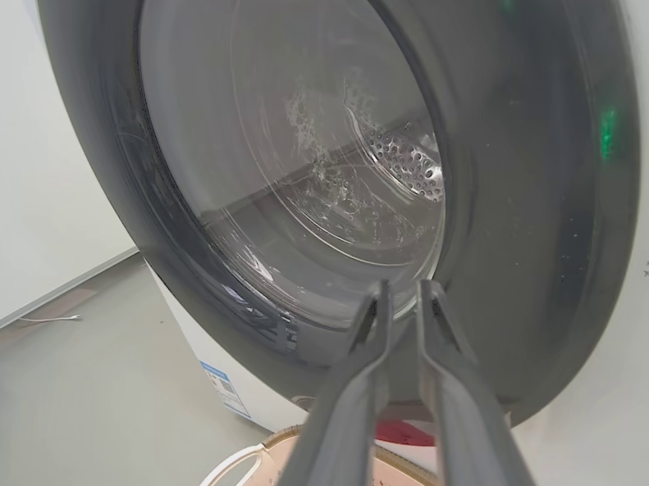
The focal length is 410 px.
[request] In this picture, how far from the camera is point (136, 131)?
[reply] Approx. 37.8 cm.
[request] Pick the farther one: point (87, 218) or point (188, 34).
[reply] Point (87, 218).
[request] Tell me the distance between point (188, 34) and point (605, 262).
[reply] Approx. 31.6 cm.
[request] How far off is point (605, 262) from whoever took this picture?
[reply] Approx. 14.4 cm.
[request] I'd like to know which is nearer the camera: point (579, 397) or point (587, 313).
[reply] Point (587, 313).
